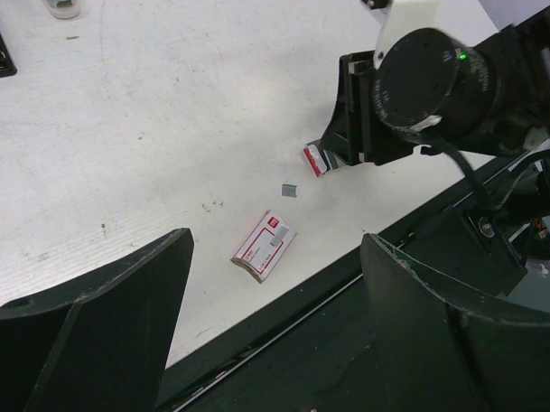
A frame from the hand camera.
> How far left or right of the fingertips is the small red-and-white box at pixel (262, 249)?
Options: 2.2 cm to the right | 2.2 cm to the left
2.2 cm to the left
> Along the gripper's pointing direction, how far is the fingertip plane from the small red-and-white box?
Options: 10.9 cm | 22.8 cm | 47.5 cm | 98.9 cm
10.9 cm
